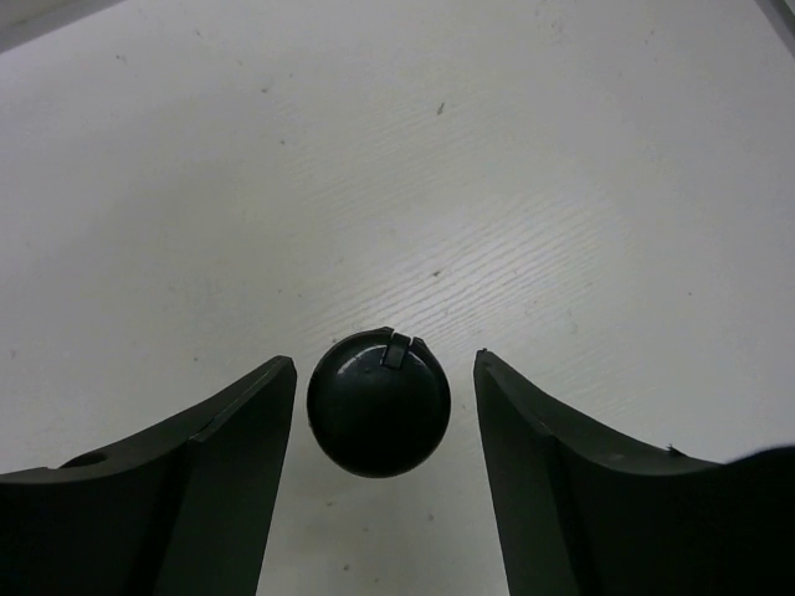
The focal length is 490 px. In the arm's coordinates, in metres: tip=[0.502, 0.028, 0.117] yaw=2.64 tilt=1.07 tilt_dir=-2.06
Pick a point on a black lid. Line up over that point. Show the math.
Black lid: pixel (379, 390)
Going straight down, the gripper lands at: (383, 365)
Error right in the picture ≈ 0.000 m
Error up in the picture ≈ -0.008 m
Picture right, in the arm's axes = (cos(yaw), sin(yaw)) = (cos(2.64), sin(2.64)) = (-0.877, 0.481)
Picture up, in the arm's axes = (-sin(yaw), cos(yaw)) = (-0.481, -0.877)
Move = error right × picture right + error up × picture up = 0.000 × (-0.877, 0.481) + (-0.008) × (-0.481, -0.877) = (0.004, 0.007) m
Target = tip + move = (0.502, 0.028) + (0.004, 0.007) = (0.506, 0.035) m
Distance to move = √(0.004² + 0.007²) = 0.008 m
Lined up to begin with (within 0.02 m)? 0.008 < 0.02, so yes
